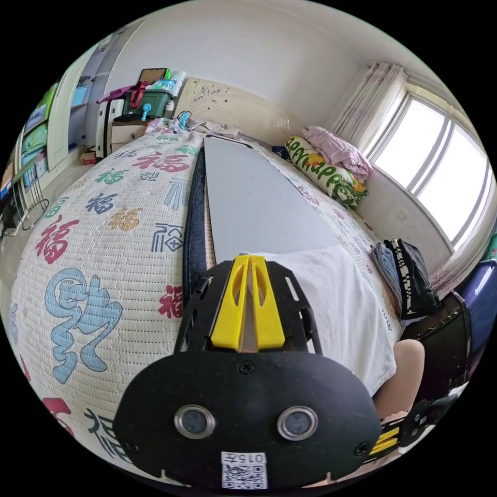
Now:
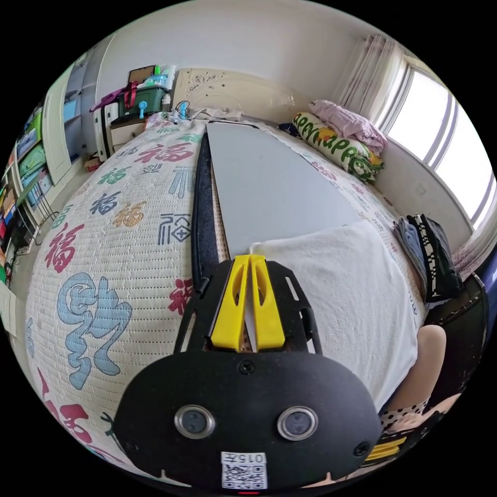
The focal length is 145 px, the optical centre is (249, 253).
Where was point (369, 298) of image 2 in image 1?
[339, 312]
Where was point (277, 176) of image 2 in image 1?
[265, 198]
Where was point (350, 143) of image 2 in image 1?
[336, 170]
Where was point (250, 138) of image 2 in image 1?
[243, 157]
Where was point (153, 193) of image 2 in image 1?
[149, 202]
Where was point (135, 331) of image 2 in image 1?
[125, 330]
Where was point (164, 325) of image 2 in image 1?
[154, 327]
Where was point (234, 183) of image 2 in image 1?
[225, 201]
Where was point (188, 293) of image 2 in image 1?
[177, 299]
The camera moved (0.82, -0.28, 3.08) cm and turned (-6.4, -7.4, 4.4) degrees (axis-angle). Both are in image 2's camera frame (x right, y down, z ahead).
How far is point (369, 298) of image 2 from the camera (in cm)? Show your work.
In image 1: (339, 312)
Lens distortion: too large to triangulate
Estimated depth ~ 18.3 cm
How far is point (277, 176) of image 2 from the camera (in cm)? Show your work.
In image 1: (265, 198)
Lens distortion: too large to triangulate
Estimated depth ~ 44.7 cm
